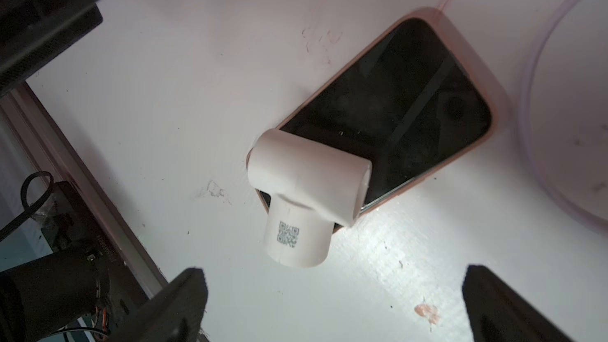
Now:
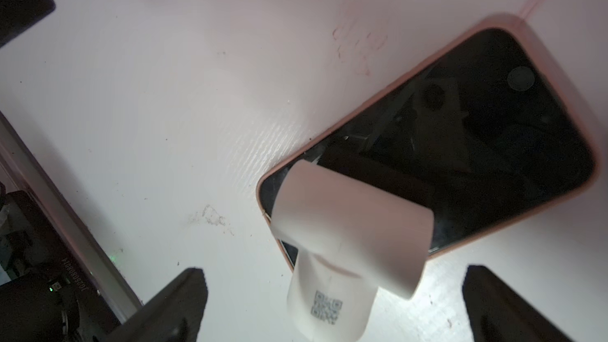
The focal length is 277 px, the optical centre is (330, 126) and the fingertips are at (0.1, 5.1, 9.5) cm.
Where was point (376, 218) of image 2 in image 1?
[323, 163]
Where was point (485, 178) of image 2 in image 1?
[413, 135]
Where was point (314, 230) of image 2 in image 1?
[277, 174]
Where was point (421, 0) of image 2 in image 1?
[364, 2]
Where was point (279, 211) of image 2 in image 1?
[252, 163]
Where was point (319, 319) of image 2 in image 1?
[283, 244]
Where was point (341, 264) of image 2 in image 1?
[297, 199]
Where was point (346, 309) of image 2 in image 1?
[303, 235]
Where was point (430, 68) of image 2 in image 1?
[370, 53]
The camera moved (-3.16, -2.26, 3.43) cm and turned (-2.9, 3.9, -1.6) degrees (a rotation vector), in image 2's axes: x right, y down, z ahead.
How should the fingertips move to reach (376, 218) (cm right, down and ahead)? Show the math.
In image 1: (323, 163)
Lens distortion: small
Without the rotation = (323, 163) rotated by (2.9, -3.9, 1.6) degrees = (303, 148)
Parallax in x = 303 − 376 = -73 px
Pixels from centre = 303 − 330 = -27 px
Depth = (focal length × move right − pixels from centre × move ahead) / parallax = (277 × (-3.16) − (-27) × 3.43) / (-73) = (-875.32 − (-92.61)) / (-73) = -782.71 / (-73) = 10.7 cm
Right of the camera ≈ 1.8 cm
Down from the camera ≈ 3.3 cm
Offset = (right, down, depth) − fingertips = (1.8, 3.3, 10.7) − (0.1, 5.1, 9.5) = (1.7, -1.8, 1.2) cm
Between the fingers? no
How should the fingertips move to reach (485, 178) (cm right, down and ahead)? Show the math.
In image 1: (413, 135)
Lens distortion: small
Without the rotation = (413, 135) rotated by (2.9, -3.9, 1.6) degrees = (393, 123)
Parallax in x = 393 − 485 = -92 px
Pixels from centre = 393 − 330 = 63 px
Depth = (focal length × move right − pixels from centre × move ahead) / parallax = (277 × (-3.16) − 63 × 3.43) / (-92) = (-875.32 − 216.09) / (-92) = -1091.41 / (-92) = 11.9 cm
Right of the camera = (x − centre x) × depth / focal length = (485 − 330) × 11.9 / 277 = 6.7 cm
Down from the camera = (y − centre y) × depth / focal length = (178 − 126) × 11.9 / 277 = 2.2 cm
Offset = (right, down, depth) − fingertips = (6.7, 2.2, 11.9) − (0.1, 5.1, 9.5) = (6.6, -2.9, 2.4) cm
Between the fingers? no
